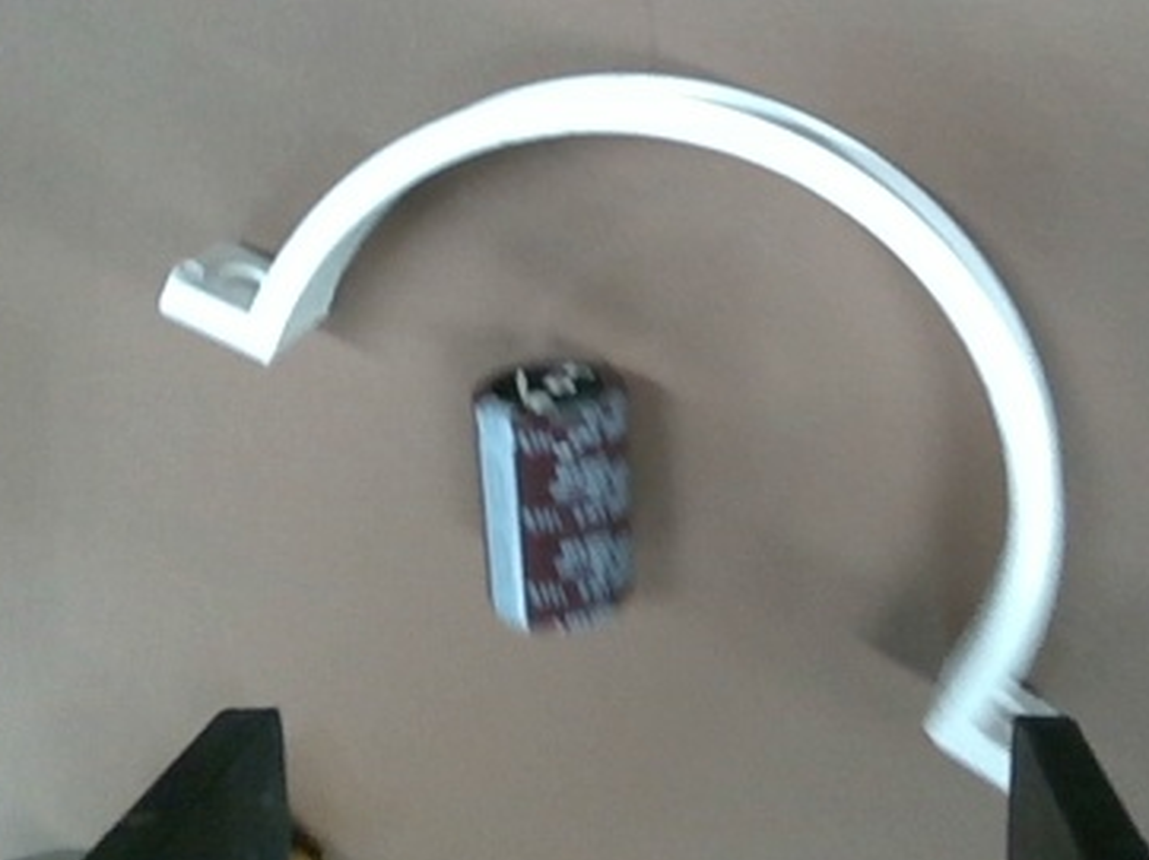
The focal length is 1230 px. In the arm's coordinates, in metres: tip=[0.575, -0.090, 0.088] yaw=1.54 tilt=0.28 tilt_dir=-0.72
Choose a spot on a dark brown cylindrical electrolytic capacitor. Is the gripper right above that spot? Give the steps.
Dark brown cylindrical electrolytic capacitor: pixel (547, 420)
Where the gripper would land: (753, 484)
Error right in the image ≈ -0.037 m
Error up in the image ≈ 0.020 m
Image right, in the arm's axes = (cos(yaw), sin(yaw)) = (cos(1.54), sin(1.54)) = (0.031, 1.000)
Image up, in the arm's axes = (-sin(yaw), cos(yaw)) = (-1.000, 0.031)
Move = error right * image right + error up * image up = -0.037 * (0.031, 1.000) + 0.020 * (-1.000, 0.031) = (-0.021, -0.036) m
Goal = tip + move = (0.575, -0.090) + (-0.021, -0.036) = (0.554, -0.126) m
Length of the move = sqrt((-0.021)^2 + (-0.036)^2) = 0.042 m
Lined up (within 0.02 m)? 0.042 >= 0.02, so no
